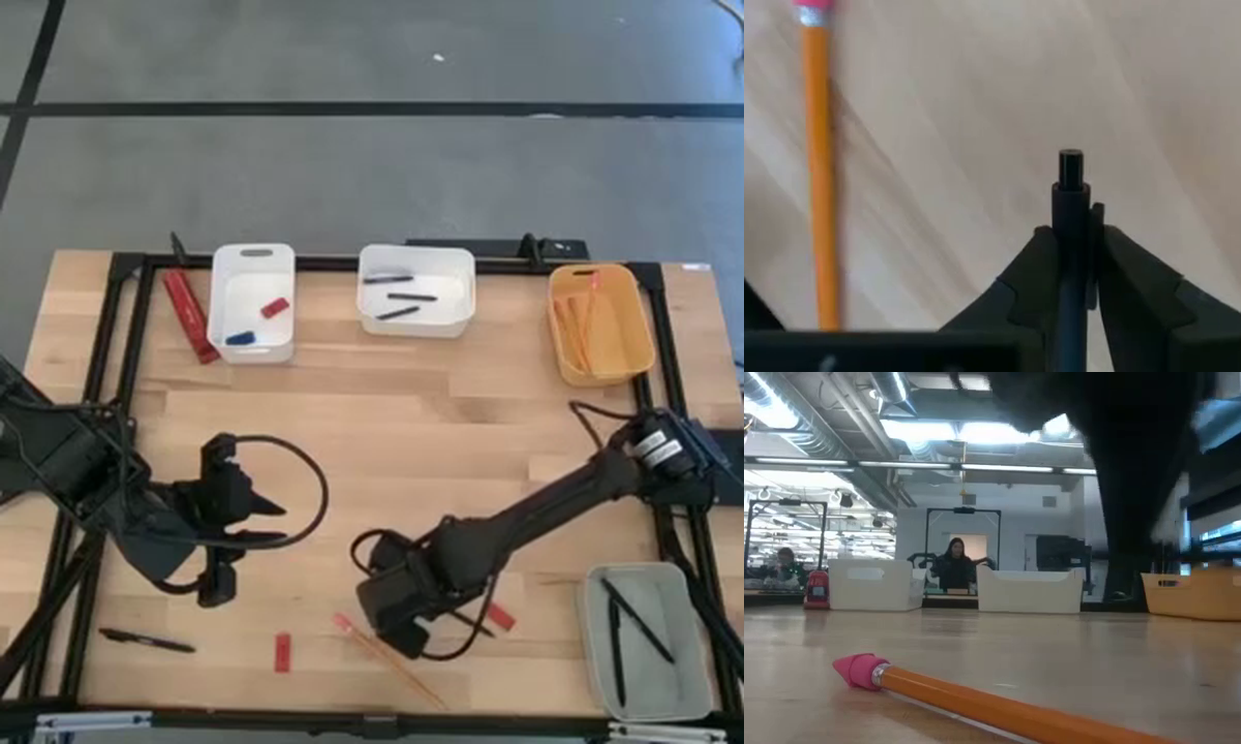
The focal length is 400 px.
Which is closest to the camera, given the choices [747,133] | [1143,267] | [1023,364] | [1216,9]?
[1023,364]

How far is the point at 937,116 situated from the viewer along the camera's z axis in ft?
0.505

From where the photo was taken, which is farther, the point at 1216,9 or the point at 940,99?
the point at 940,99

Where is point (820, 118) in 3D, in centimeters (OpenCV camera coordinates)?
(-6.4, -2.5, 15.8)

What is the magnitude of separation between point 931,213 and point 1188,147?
4.03 inches

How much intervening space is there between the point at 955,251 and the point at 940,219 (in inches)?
0.59

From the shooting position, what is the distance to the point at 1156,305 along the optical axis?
6.5cm

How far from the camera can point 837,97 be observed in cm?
16.1

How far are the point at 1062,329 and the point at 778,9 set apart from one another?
0.493 ft

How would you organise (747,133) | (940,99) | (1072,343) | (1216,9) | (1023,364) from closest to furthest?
(1023,364)
(1072,343)
(1216,9)
(940,99)
(747,133)

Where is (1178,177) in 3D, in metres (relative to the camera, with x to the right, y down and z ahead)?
(0.069, -0.003, 0.140)

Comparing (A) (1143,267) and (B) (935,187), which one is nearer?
(A) (1143,267)

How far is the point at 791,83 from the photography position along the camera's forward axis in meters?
0.163

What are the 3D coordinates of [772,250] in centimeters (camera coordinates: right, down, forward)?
(-9.7, 2.9, 19.0)

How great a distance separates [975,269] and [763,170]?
97 millimetres

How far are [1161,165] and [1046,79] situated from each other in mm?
52

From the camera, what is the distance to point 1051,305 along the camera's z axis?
0.068 m

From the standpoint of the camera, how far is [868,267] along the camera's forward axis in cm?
18.2

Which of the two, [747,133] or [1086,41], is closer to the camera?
[1086,41]

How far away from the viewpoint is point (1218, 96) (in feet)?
0.423

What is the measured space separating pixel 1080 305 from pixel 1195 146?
0.077 metres

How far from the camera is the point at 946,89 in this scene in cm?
15.0

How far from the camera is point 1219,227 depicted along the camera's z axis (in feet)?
0.465
